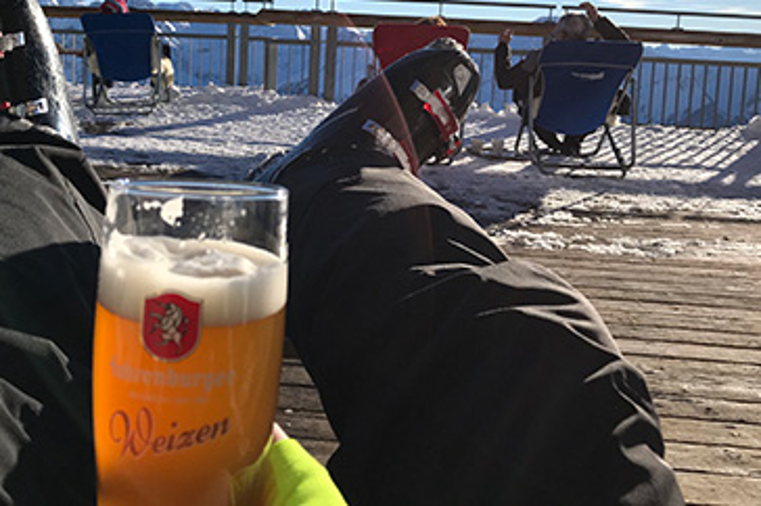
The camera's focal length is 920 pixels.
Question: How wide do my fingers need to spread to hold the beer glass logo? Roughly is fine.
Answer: The beer glass logo: about 28 mm.

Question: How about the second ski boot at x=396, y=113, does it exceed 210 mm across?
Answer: no

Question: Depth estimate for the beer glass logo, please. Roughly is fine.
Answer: 379 mm, roughly.

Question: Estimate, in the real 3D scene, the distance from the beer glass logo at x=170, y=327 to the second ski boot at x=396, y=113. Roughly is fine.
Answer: roughly 720 mm

